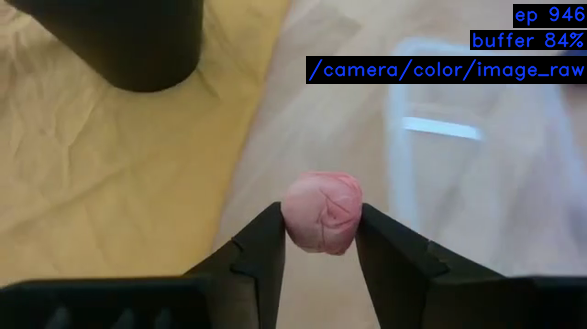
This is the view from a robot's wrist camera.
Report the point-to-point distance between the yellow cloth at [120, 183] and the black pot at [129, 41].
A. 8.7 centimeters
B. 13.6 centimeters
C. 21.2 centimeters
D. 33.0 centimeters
A
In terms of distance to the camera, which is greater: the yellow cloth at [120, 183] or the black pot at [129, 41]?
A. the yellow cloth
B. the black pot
A
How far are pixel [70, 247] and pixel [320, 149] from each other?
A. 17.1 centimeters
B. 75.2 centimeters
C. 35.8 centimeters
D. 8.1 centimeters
A
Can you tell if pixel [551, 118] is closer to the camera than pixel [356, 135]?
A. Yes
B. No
B
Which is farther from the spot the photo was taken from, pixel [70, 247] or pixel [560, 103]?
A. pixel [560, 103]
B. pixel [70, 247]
A
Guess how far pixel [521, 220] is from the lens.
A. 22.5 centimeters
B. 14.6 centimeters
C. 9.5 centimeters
A
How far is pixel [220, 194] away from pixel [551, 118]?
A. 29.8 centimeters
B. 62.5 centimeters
A
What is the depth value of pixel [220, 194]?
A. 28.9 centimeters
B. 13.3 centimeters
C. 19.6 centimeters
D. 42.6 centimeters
C
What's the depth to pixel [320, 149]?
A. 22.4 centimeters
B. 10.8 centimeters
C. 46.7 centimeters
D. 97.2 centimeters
A
